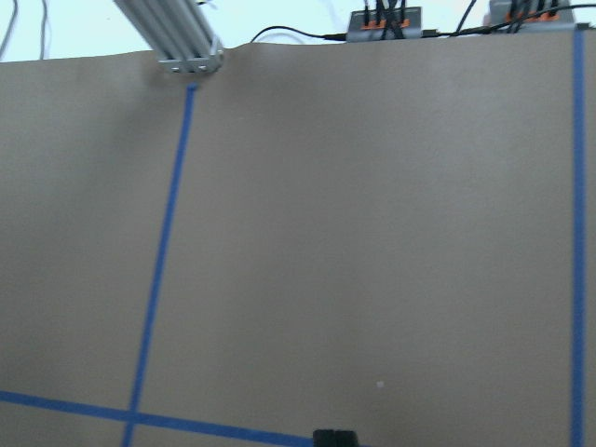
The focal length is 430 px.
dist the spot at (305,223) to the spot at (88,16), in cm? 47.2 centimeters.
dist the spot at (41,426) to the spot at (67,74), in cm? 42.0 centimeters.
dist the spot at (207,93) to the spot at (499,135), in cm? 31.7 centimeters.
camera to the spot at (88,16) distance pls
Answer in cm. 62.1 centimeters.
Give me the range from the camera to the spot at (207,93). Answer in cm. 49.6 centimeters.
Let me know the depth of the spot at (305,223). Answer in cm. 43.6 centimeters.
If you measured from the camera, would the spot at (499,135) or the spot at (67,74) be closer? The spot at (499,135).
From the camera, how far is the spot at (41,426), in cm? 45.1 centimeters.
